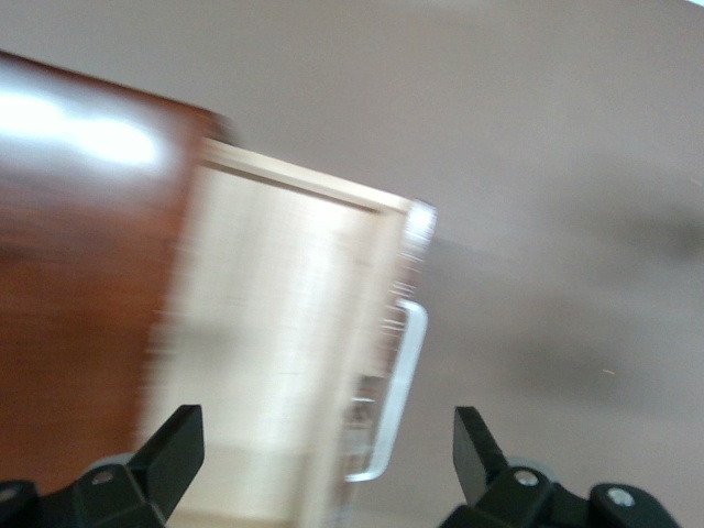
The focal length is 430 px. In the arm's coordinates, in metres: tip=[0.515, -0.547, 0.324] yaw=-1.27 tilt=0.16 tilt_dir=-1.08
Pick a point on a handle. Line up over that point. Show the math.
Handle: pixel (416, 316)
Spot straight below the gripper: (304, 324)
Error right in the picture ≈ 0.139 m
Error up in the picture ≈ -0.016 m
Picture right, in the arm's axes = (cos(yaw), sin(yaw)) = (cos(-1.27), sin(-1.27)) = (0.296, -0.955)
Picture up, in the arm's axes = (-sin(yaw), cos(yaw)) = (0.955, 0.296)
Move = error right × picture right + error up × picture up = 0.139 × (0.296, -0.955) + (-0.016) × (0.955, 0.296) = (0.026, -0.137) m
Target = tip + move = (0.515, -0.547) + (0.026, -0.137) = (0.541, -0.684) m
Length of the move = √(0.026² + (-0.137)²) = 0.139 m
Lined up to begin with (within 0.02 m)? 0.139 ≥ 0.02, so no
